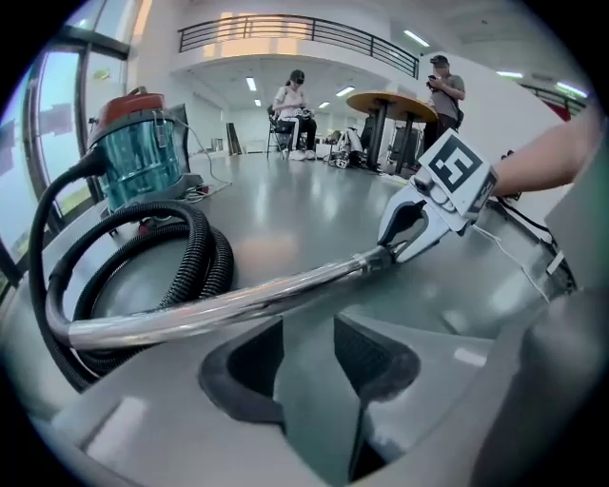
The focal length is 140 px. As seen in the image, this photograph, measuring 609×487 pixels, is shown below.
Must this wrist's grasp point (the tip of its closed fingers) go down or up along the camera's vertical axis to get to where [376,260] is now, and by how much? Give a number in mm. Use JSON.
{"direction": "up", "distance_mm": 31}

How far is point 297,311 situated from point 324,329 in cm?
4.2

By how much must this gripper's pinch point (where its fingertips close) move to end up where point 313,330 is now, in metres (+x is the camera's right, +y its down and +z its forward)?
(0.000, 0.050, 0.050)

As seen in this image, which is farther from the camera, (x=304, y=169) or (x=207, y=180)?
(x=304, y=169)

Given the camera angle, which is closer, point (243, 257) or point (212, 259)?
point (212, 259)

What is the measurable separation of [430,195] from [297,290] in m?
0.22

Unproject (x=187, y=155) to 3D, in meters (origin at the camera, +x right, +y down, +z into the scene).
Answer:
(-0.515, -0.391, 0.457)

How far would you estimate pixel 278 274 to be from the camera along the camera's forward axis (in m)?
0.23

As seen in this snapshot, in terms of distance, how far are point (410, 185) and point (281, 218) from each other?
31.3cm

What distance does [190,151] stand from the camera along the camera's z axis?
2.90 m

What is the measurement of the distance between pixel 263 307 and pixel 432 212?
0.25m

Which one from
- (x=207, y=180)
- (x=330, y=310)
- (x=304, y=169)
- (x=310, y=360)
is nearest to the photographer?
(x=310, y=360)

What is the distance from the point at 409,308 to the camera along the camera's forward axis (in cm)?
18.4

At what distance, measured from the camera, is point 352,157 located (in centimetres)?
122.4

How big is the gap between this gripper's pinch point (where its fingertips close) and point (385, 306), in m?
0.14

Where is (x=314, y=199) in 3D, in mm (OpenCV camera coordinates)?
(29, -173, 523)

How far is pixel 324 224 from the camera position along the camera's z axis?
1.246 ft

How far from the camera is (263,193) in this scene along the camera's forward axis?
55.3 centimetres

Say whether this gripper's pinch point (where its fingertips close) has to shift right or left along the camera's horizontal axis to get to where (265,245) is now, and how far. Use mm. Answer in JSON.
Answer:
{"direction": "left", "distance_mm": 95}

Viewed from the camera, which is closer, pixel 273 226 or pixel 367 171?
pixel 273 226

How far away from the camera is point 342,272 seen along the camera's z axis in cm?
18.7

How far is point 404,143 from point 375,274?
5.968ft

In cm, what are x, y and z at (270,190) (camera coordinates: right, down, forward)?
(-15.5, -23.6, 58.7)

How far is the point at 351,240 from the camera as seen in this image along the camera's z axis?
1.070 feet

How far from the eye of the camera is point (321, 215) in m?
0.42

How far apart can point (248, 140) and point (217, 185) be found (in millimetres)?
7288

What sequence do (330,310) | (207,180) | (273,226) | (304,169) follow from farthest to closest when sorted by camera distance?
(304,169) > (207,180) > (273,226) > (330,310)
